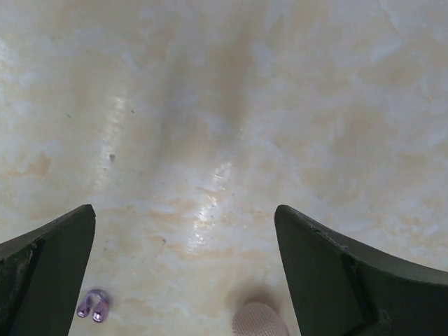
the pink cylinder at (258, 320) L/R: Right.
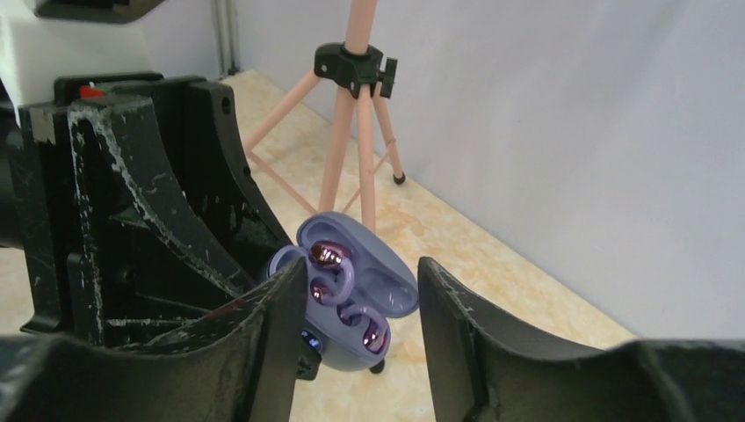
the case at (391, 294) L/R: Right.
